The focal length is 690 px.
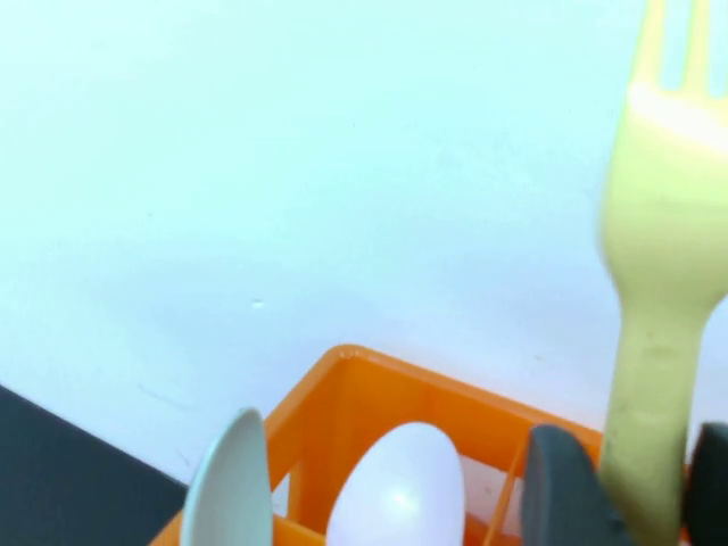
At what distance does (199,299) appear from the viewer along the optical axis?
12.46 inches

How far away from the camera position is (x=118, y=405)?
0.38 m

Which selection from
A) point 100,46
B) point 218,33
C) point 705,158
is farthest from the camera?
point 100,46

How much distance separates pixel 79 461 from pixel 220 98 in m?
0.20

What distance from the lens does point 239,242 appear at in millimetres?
285

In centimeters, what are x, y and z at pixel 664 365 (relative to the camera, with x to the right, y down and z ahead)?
(4.7, 1.2, 10.8)

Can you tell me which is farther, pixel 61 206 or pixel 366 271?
pixel 61 206

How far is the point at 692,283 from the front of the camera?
0.10 metres

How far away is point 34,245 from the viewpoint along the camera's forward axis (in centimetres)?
35.4

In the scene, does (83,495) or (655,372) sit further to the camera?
(83,495)

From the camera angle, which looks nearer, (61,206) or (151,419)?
(61,206)

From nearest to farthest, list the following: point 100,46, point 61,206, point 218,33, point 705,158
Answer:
point 705,158 → point 218,33 → point 100,46 → point 61,206

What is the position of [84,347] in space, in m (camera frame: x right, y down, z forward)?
(-0.149, 0.032, 0.373)

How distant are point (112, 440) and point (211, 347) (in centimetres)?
9.3

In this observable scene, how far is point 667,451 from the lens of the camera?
110 millimetres

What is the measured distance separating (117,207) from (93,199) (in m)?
0.01

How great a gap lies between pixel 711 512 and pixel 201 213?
228mm

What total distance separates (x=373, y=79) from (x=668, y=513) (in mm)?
163

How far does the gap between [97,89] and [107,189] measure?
45 mm

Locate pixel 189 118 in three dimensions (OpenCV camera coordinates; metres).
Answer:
(-0.068, -0.067, 0.274)

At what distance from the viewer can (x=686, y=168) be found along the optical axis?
10.1 centimetres

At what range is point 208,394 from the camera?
0.34 m

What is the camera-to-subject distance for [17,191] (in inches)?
13.45
